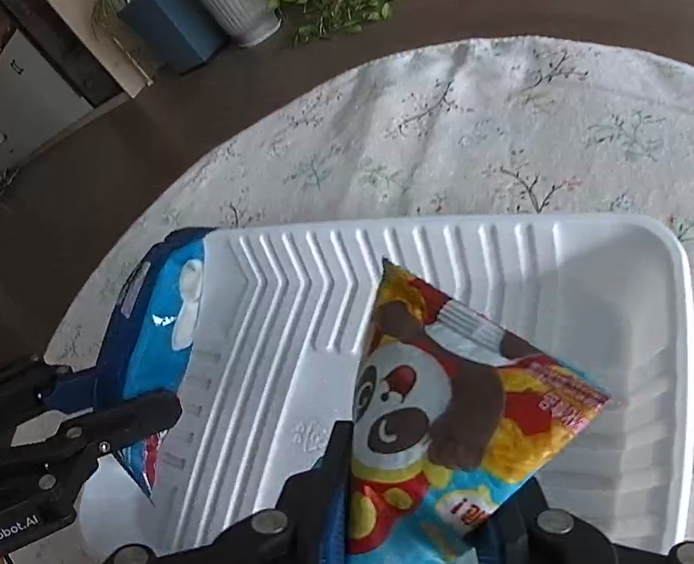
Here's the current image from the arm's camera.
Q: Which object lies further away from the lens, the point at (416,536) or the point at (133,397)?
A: the point at (133,397)
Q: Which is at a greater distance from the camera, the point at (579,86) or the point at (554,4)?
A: the point at (554,4)
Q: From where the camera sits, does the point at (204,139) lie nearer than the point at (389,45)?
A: no
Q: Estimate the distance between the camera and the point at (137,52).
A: 243.0 cm
